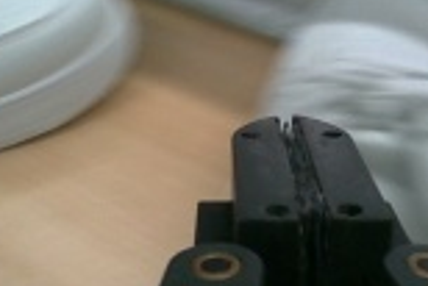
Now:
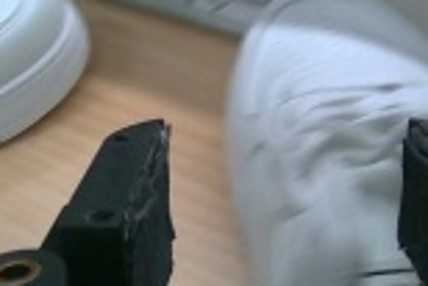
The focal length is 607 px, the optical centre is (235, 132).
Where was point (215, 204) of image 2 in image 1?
hidden
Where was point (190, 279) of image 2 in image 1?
hidden
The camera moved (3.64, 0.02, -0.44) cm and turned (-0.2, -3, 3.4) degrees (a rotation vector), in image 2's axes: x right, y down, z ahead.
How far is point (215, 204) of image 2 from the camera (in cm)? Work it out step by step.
In image 1: hidden, so can't triangulate
Estimated depth ≈ 26.6 cm
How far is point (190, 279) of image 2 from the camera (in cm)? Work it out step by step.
In image 1: hidden, so can't triangulate
Estimated depth ≈ 24.3 cm
